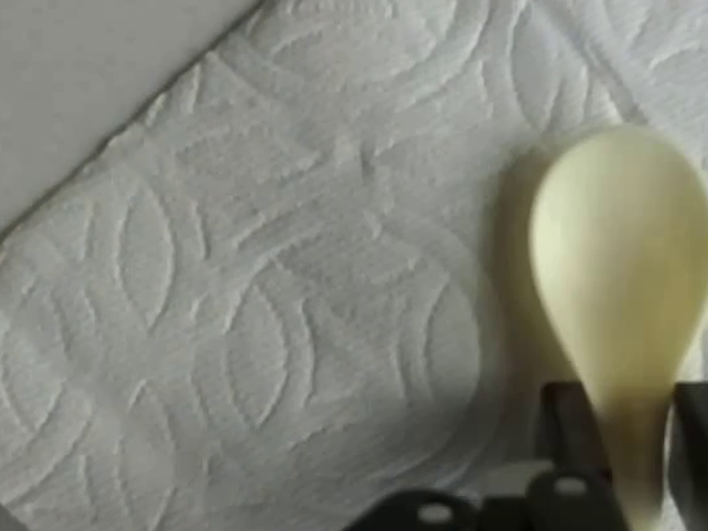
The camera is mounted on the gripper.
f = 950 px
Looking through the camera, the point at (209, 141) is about 0.184m away.
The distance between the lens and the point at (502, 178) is 0.182m.
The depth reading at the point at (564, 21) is 0.188m.
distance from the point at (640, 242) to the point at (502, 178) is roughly 0.029m
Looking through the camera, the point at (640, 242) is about 0.173m away.
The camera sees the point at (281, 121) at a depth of 0.184m.
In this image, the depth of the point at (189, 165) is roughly 0.183m.
